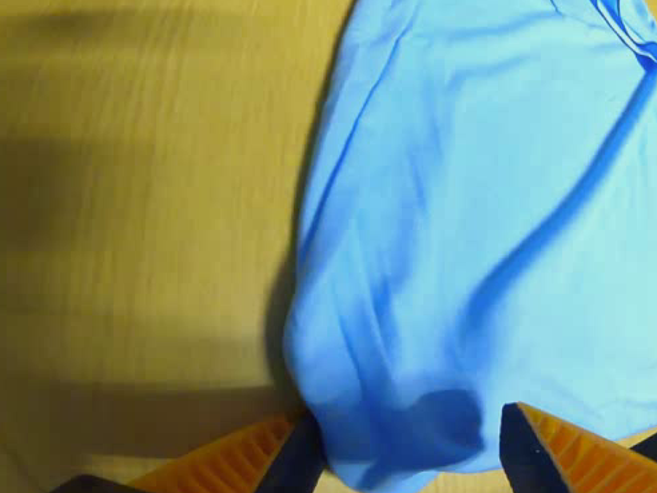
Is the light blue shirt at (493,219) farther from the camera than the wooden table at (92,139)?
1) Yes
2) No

1) Yes

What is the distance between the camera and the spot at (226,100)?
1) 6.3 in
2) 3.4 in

1) 6.3 in

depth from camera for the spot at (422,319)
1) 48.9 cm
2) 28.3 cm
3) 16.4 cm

3) 16.4 cm

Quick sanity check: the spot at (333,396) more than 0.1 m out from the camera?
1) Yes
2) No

1) Yes

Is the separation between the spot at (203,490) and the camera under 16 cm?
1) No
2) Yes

2) Yes

